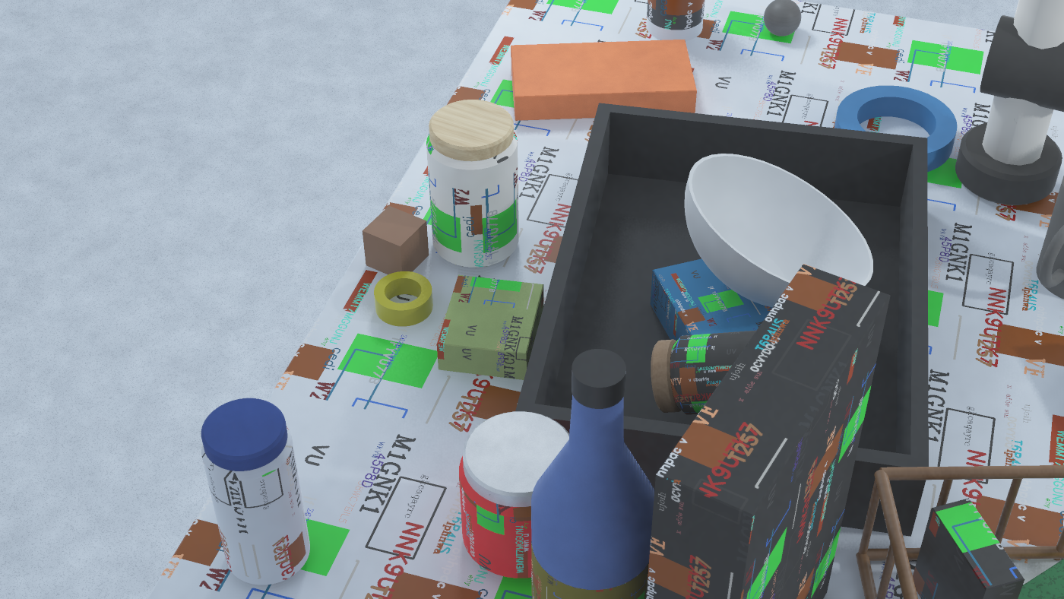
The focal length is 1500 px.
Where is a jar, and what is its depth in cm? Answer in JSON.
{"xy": [255, 490], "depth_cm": 101.1}
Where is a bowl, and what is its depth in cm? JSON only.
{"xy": [767, 227], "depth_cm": 129.0}
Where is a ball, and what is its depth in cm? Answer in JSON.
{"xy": [782, 17], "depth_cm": 158.6}
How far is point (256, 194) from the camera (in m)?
2.566
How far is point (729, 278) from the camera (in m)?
1.179
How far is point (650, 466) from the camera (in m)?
1.120
